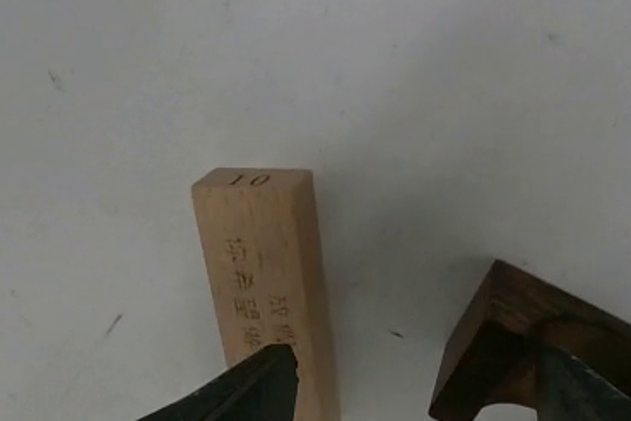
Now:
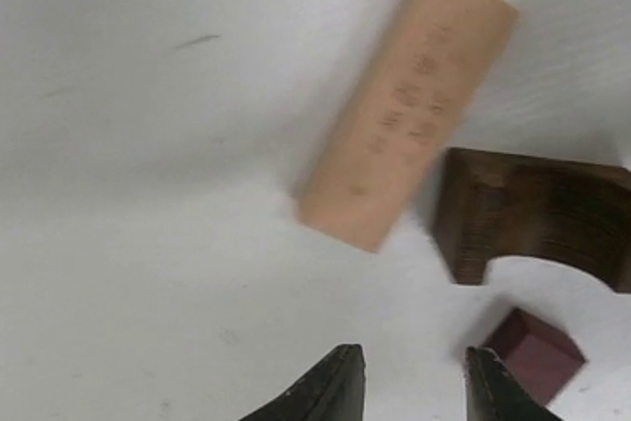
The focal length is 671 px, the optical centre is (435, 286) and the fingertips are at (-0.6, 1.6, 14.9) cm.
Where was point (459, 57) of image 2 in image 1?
[266, 257]
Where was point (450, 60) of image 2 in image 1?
[262, 264]
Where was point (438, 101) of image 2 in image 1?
[277, 303]
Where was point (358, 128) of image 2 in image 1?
[232, 353]
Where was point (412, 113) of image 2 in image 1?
[264, 323]
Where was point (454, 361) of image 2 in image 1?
out of view
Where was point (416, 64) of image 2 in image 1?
[236, 282]
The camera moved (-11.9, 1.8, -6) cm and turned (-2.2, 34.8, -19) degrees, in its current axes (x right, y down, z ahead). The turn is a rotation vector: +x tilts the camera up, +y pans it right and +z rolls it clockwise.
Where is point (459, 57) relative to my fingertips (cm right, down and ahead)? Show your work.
Same point in image 1: (266, 257)
Lens distortion: small
Corrected for the turn = (266, 257) rotated by (2.2, -34.8, 19) degrees = (-287, 43)
Parallax in x = -287 - 459 = -746 px
Pixels from centre = -287 - 435 = -722 px
Depth = (focal length * move right - pixels from centre * move ahead) / parallax = (671 * (-11.9) - (-722) * (-6)) / (-746) = (-7984.9 - 4332) / (-746) = -12316.9 / (-746) = 16.5 cm
Right of the camera = (x - centre x) * depth / focal length = (459 - 435) * 16.5 / 671 = 0.6 cm
Down from the camera = (y - centre y) * depth / focal length = (57 - 286) * 16.5 / 671 = -5.6 cm
Offset = (right, down, depth) - fingertips = (0.6, -5.6, 16.5) - (-0.6, 1.6, 14.9) = (1.2, -7.2, 1.6) cm
If I closed now, would that point be between the fingertips? no
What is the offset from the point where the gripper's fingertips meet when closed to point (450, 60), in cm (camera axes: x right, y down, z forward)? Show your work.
Same point in image 1: (262, 264)
Lens distortion: small
Corrected for the turn = (262, 264) rotated by (2.2, -34.8, 19) degrees = (-299, 49)
Parallax in x = -299 - 450 = -749 px
Pixels from centre = -299 - 435 = -734 px
Depth = (focal length * move right - pixels from centre * move ahead) / parallax = (671 * (-11.9) - (-734) * (-6)) / (-749) = (-7984.9 - 4404) / (-749) = -12388.9 / (-749) = 16.5 cm
Right of the camera = (x - centre x) * depth / focal length = (450 - 435) * 16.5 / 671 = 0.4 cm
Down from the camera = (y - centre y) * depth / focal length = (60 - 286) * 16.5 / 671 = -5.6 cm
Offset = (right, down, depth) - fingertips = (0.4, -5.6, 16.5) - (-0.6, 1.6, 14.9) = (1.0, -7.2, 1.6) cm
If I closed now, would that point be between the fingertips? no
